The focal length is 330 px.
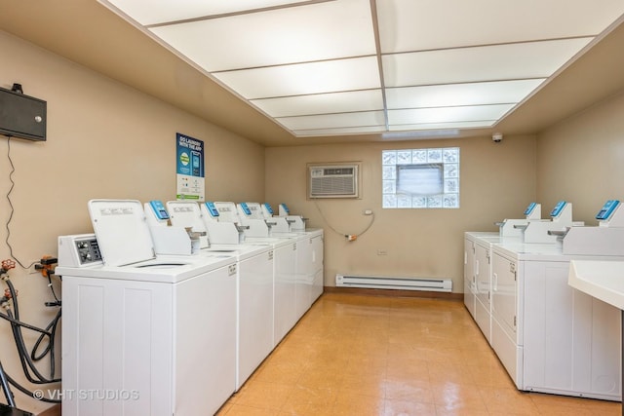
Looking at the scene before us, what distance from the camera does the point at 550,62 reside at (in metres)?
2.09

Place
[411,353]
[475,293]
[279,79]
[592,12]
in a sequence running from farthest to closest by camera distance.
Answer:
[475,293], [411,353], [279,79], [592,12]

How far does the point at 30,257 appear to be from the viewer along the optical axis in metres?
1.88

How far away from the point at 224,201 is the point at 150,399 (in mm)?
2504

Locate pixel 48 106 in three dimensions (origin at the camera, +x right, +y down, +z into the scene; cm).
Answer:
(-158, -61, 197)

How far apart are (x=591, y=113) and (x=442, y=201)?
6.26ft

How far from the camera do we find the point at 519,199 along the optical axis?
173 inches

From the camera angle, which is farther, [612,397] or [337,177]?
[337,177]

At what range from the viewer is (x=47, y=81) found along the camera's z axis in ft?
6.48

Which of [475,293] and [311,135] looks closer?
[475,293]

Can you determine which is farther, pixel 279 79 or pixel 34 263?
pixel 279 79

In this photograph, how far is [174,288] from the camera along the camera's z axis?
1594 millimetres

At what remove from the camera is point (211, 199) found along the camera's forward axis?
3617 millimetres

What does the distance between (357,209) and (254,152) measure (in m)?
1.73

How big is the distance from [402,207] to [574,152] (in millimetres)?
2032

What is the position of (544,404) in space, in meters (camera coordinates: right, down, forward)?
(1.50, 1.27, 2.12)

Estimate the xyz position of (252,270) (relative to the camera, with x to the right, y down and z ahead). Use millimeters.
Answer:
(-443, 461, 2432)

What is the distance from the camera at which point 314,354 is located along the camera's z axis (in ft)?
9.43

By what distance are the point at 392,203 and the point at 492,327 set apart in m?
2.22

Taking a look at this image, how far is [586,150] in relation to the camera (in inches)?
125

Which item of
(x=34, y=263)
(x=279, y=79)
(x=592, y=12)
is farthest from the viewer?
(x=279, y=79)

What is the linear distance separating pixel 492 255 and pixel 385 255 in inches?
77.3

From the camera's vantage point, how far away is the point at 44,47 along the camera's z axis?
76.2 inches
